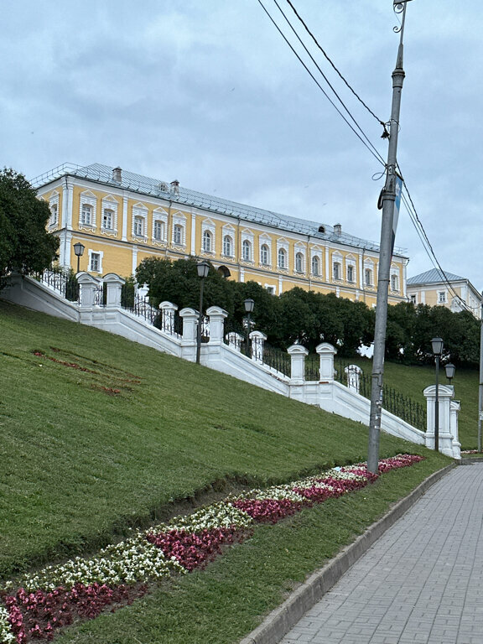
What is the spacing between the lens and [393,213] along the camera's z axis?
553 inches

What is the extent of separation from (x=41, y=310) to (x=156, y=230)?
36.5 meters

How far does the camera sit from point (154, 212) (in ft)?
206

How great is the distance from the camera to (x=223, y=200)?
7294cm

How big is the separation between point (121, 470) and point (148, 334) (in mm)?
17288

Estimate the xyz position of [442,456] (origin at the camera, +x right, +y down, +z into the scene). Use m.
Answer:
(6.18, 4.14, 22.22)

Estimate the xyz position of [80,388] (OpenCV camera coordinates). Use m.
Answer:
(-2.91, 1.20, 13.02)

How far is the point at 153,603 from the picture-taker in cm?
517

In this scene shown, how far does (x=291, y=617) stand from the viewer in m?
5.62

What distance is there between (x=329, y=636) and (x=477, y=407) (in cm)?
4129

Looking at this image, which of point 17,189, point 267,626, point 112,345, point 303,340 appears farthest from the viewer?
point 303,340

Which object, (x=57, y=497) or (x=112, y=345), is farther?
(x=112, y=345)

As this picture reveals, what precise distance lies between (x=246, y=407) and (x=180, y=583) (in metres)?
12.0

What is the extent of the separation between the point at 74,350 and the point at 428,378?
35473 mm

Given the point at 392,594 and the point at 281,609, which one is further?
the point at 392,594

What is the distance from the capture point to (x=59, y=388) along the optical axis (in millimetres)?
12297

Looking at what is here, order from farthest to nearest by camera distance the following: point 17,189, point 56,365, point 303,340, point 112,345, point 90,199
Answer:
point 90,199 > point 303,340 > point 17,189 > point 112,345 > point 56,365

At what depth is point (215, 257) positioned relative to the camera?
67062 mm

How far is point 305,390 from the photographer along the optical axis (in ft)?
79.2

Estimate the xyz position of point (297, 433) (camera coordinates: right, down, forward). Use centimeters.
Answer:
(125, 248, 1614)

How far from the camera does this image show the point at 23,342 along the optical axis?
57.9 feet

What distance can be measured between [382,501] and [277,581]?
18.2ft
